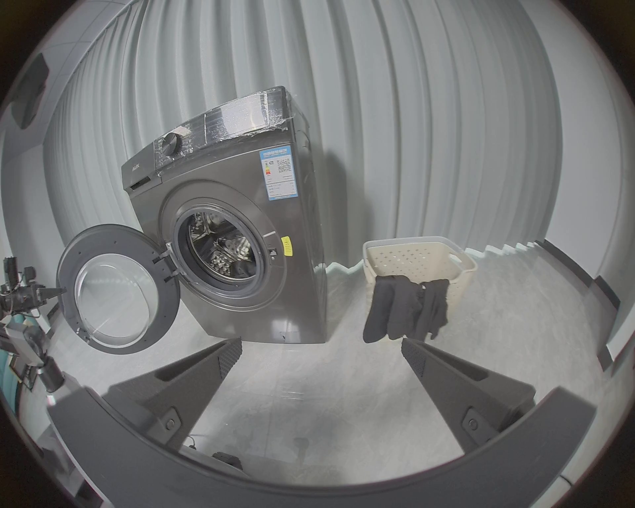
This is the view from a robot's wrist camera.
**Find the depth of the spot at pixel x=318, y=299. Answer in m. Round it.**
about 0.54 m

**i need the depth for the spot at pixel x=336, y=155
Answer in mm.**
about 793 mm

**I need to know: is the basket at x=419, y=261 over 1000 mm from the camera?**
no

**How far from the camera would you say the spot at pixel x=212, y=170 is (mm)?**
about 341 mm

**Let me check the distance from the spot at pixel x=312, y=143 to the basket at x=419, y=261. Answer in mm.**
about 764 mm

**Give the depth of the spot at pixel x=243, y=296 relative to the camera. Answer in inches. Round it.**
about 22 in

